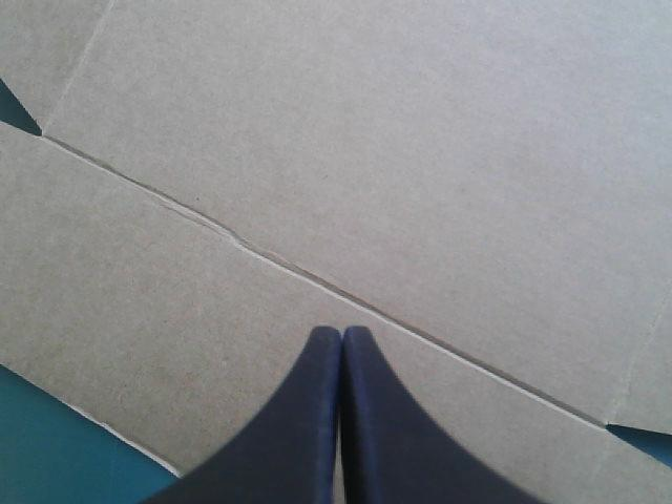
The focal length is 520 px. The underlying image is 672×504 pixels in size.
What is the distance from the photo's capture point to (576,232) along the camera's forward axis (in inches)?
9.96

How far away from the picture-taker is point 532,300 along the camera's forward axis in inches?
9.33

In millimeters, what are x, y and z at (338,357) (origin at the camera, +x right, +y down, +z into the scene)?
(1, 25, 101)

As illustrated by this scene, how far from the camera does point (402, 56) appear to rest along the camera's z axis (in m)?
0.28

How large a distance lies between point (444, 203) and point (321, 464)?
0.671 feet

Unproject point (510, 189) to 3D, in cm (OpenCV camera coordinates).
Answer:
(8.9, -1.9, 26.3)

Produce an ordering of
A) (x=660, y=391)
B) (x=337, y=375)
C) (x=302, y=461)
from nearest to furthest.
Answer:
(x=302, y=461)
(x=337, y=375)
(x=660, y=391)

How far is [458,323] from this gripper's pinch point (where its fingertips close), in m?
0.12

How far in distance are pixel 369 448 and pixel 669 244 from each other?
23.5 cm

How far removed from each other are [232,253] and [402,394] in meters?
0.17

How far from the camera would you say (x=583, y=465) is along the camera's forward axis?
21.4cm

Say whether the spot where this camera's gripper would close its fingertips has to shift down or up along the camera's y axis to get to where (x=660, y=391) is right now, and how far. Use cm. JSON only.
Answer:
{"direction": "down", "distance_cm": 3.8}

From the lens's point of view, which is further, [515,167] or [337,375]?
[515,167]

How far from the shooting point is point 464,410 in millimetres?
220

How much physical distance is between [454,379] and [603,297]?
7.9 centimetres

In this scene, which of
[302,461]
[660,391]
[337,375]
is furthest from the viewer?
[660,391]

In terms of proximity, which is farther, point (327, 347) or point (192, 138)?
point (192, 138)

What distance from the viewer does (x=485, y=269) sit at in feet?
0.80

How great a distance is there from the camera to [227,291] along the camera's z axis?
245mm

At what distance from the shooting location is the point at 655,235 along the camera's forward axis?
0.25 m

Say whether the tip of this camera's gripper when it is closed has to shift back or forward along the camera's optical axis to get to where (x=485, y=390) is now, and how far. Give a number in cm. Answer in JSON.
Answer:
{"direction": "forward", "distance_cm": 10.0}

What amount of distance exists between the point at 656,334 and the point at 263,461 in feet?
0.74

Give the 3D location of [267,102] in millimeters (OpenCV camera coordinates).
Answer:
(-36, -67, 277)

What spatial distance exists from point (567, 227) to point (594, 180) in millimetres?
30

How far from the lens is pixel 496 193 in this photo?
0.861ft

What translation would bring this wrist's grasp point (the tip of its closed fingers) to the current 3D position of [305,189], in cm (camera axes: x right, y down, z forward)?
(-1.6, -5.1, 13.8)

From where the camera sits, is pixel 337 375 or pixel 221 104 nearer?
pixel 337 375
